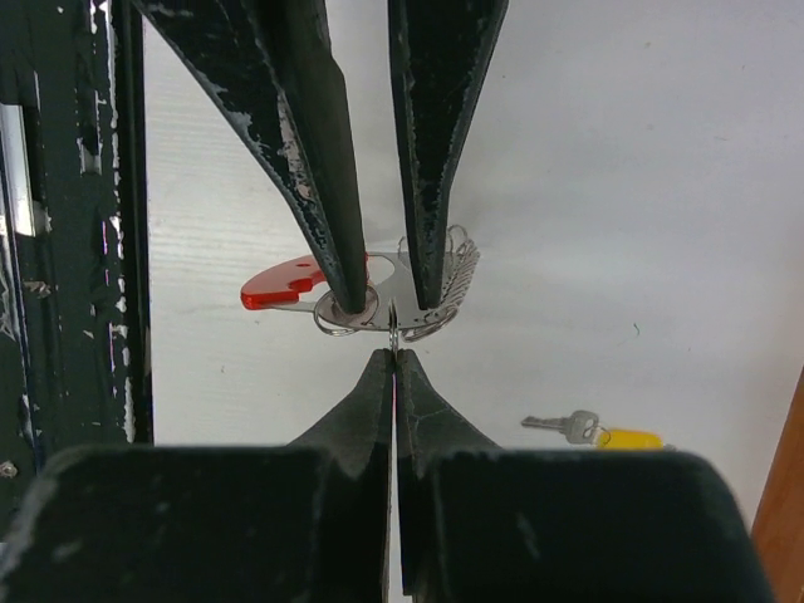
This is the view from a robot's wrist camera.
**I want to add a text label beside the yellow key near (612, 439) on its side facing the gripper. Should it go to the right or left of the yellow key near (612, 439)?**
Left.

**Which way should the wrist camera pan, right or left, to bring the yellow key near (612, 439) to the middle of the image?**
Right.

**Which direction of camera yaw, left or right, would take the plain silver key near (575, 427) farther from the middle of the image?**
Left.

